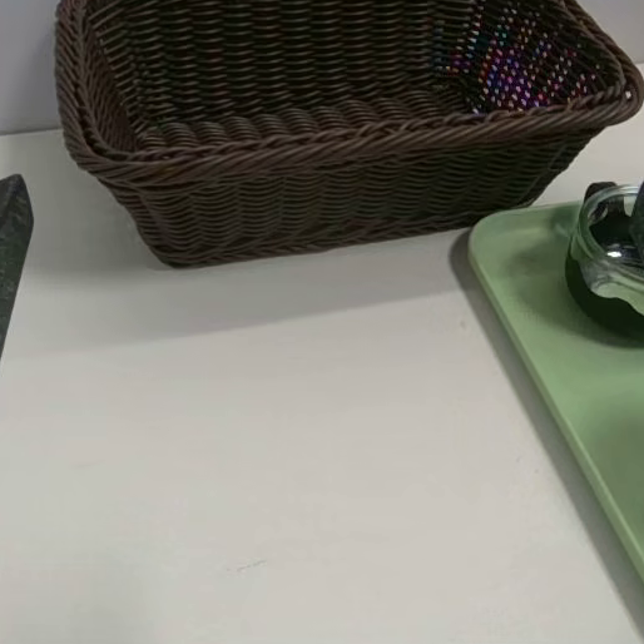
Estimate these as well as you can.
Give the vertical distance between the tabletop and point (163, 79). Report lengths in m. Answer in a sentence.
Its height is 0.039 meters.

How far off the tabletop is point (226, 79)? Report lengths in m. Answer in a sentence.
It's 0.034 meters up.

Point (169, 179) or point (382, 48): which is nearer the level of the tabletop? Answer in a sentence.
Point (382, 48) is lower.

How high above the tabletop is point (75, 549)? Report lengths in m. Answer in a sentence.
Its height is 0.000 meters.

